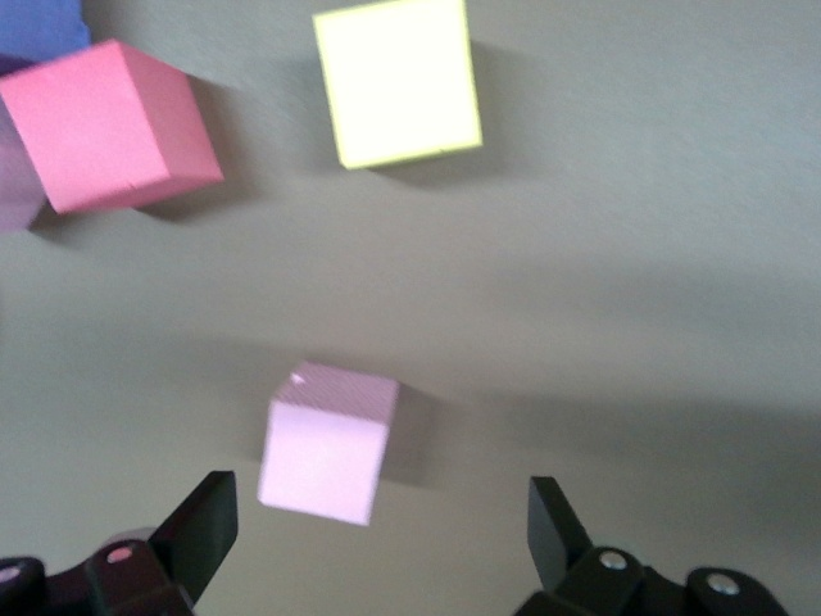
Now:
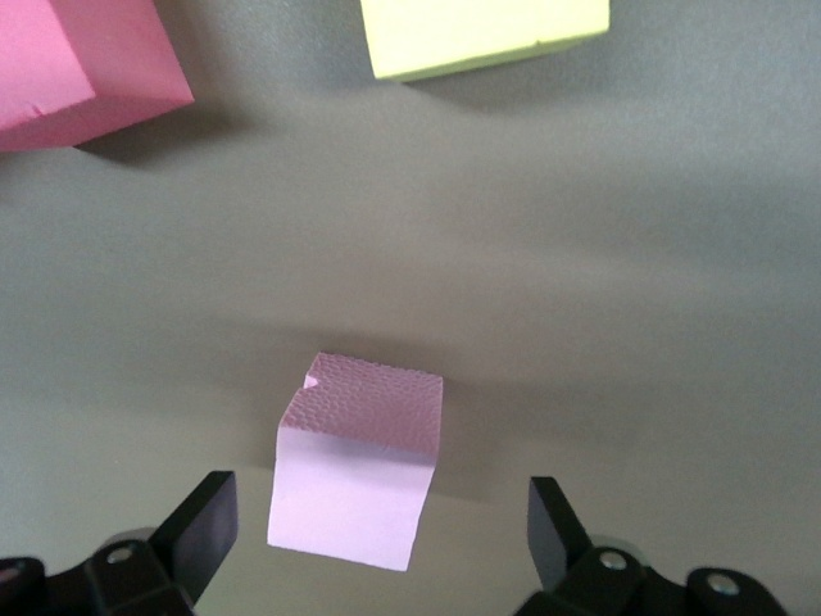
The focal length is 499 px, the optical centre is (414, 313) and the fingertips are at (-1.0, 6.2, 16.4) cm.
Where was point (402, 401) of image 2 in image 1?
[364, 392]
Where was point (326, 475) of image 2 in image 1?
[305, 441]
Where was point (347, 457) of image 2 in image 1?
[321, 426]
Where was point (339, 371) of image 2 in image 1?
[318, 373]
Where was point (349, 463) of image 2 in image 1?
[323, 431]
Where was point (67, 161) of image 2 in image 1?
[128, 218]
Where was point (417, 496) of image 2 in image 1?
[374, 457]
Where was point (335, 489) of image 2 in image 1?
[312, 452]
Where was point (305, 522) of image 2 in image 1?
[289, 481]
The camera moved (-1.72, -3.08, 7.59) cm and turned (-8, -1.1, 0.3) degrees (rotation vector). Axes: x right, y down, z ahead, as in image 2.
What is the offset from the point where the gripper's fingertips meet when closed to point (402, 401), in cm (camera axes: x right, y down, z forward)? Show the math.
Match in image 1: (364, 392)
Lens distortion: small
With the camera's turn undone = (364, 392) rotated by (8, 1.1, -0.3) degrees = (374, 322)
Shift in y = 322 - 401 = -79 px
Pixels from centre = 322 - 313 = 9 px
Depth = (focal length * move down - pixels from centre * move ahead) / shift = (499 * (-3.08) - 9 * 7.59) / (-79) = (-1536.92 - 68.31) / (-79) = -1605.23 / (-79) = 20.3 cm
Right of the camera = (x - centre x) * depth / focal length = (402 - 414) * 20.3 / 499 = -0.5 cm
Down from the camera = (y - centre y) * depth / focal length = (401 - 313) * 20.3 / 499 = 3.6 cm
From the fingertips = (right, down, depth) - fingertips = (-0.5, 3.6, 20.3) - (-1.0, 6.2, 16.4) = (0.5, -2.6, 3.9) cm
If I closed now, would that point be between the fingertips? no
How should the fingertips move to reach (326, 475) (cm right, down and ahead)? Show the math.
Match in image 1: (305, 441)
Lens distortion: small
With the camera's turn undone = (305, 441) rotated by (8, 1.1, -0.3) degrees = (318, 369)
Shift in y = 369 - 475 = -106 px
Pixels from centre = 369 - 313 = 56 px
Depth = (focal length * move down - pixels from centre * move ahead) / shift = (499 * (-3.08) - 56 * 7.59) / (-106) = (-1536.92 - 425.04) / (-106) = -1961.96 / (-106) = 18.5 cm
Right of the camera = (x - centre x) * depth / focal length = (326 - 414) * 18.5 / 499 = -3.3 cm
Down from the camera = (y - centre y) * depth / focal length = (475 - 313) * 18.5 / 499 = 6.0 cm
From the fingertips = (right, down, depth) - fingertips = (-3.3, 6.0, 18.5) - (-1.0, 6.2, 16.4) = (-2.3, -0.2, 2.1) cm
If I closed now, would that point be between the fingertips? no
